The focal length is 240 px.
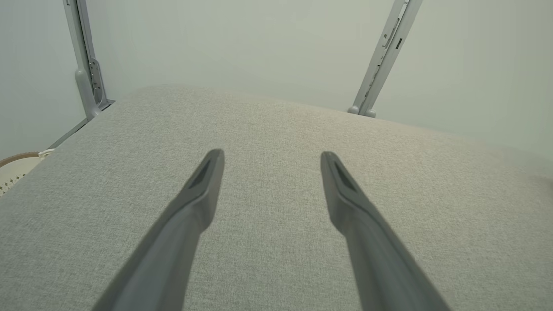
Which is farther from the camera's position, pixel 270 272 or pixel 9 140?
pixel 9 140

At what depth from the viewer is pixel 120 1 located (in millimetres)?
704

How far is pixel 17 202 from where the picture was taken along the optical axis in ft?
0.777

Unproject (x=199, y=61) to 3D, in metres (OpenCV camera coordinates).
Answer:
(-0.271, -0.334, 0.819)

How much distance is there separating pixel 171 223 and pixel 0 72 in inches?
28.63

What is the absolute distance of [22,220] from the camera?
8.75 inches

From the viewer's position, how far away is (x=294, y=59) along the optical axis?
2.657 feet

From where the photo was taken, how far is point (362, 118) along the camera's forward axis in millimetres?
535

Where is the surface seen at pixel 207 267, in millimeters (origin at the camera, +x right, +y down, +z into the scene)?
(-64, 105, 224)

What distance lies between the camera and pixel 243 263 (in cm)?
23.3

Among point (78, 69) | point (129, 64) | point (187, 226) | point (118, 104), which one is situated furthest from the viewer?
point (129, 64)

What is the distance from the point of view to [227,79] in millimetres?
859

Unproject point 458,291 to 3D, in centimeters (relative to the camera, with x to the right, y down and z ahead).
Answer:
(18.9, 14.2, 25.4)

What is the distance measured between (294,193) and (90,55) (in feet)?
3.094

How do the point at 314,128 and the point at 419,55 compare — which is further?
the point at 419,55

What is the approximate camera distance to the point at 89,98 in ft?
2.533

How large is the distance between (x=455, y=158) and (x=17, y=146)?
982 mm

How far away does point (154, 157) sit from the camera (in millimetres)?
311

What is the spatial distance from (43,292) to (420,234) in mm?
382

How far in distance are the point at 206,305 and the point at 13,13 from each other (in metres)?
0.735

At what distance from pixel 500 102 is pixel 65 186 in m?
1.234

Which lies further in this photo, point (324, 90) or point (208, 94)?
point (324, 90)

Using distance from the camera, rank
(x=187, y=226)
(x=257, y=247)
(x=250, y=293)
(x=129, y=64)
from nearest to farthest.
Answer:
(x=187, y=226) → (x=250, y=293) → (x=257, y=247) → (x=129, y=64)
